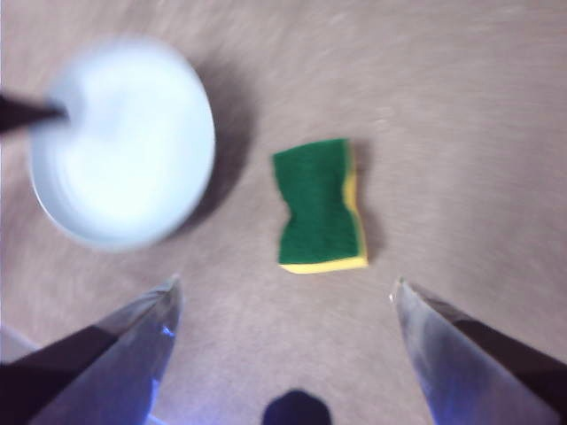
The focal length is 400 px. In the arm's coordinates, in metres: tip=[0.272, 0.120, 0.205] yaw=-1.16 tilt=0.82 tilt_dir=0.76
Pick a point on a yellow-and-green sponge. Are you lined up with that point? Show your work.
Yellow-and-green sponge: at (319, 206)
Going straight down, the gripper lands at: (381, 348)
Error right in the image ≈ -0.033 m
Error up in the image ≈ 0.102 m
Image right, in the arm's axes = (cos(yaw), sin(yaw)) = (cos(-1.16), sin(-1.16)) = (0.399, -0.917)
Image up, in the arm's axes = (-sin(yaw), cos(yaw)) = (0.917, 0.399)
Move = error right * image right + error up * image up = -0.033 * (0.399, -0.917) + 0.102 * (0.917, 0.399) = (0.080, 0.071) m
Target = tip + move = (0.272, 0.120) + (0.080, 0.071) = (0.352, 0.191) m
Distance to move = sqrt(0.080^2 + 0.071^2) = 0.107 m
Lined up (within 0.02 m)? 0.107 >= 0.02, so no
